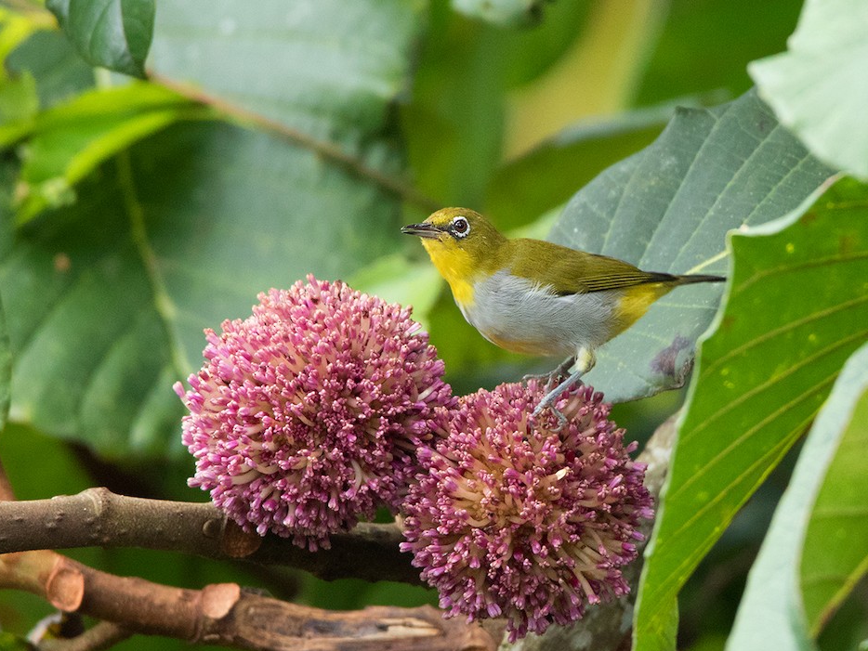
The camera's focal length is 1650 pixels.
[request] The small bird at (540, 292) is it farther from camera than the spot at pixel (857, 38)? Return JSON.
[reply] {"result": true}
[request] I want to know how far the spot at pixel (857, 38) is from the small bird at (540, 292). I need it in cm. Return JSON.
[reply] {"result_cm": 18.2}
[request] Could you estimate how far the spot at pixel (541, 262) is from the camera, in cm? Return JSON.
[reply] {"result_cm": 52.2}
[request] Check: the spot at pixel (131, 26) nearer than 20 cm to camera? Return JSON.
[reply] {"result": false}
